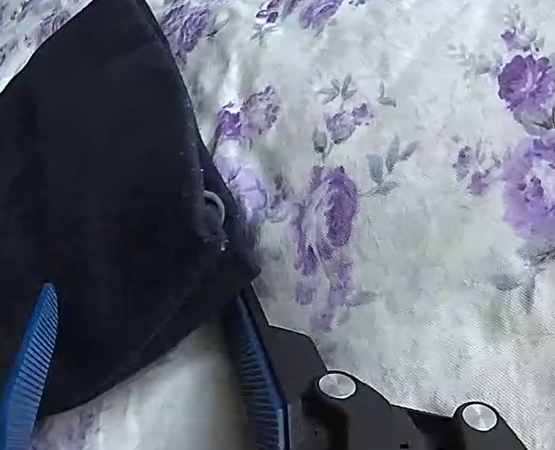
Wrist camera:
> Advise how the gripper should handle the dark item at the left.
Pinch it gently by a layer of its fabric and lift slowly so it doesn't slip or snag.
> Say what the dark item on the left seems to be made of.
It seems to be made of dark woven fabric.
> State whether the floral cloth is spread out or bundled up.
Spread out
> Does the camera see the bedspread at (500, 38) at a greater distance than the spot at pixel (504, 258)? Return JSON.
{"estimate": true}
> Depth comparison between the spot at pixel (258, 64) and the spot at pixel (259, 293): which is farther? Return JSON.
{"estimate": "spot at pixel (258, 64)"}
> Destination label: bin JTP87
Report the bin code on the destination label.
The destination label gives bin JTP87.
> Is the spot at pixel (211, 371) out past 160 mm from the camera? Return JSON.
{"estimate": false}
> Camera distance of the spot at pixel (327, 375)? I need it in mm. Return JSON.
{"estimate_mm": 86}
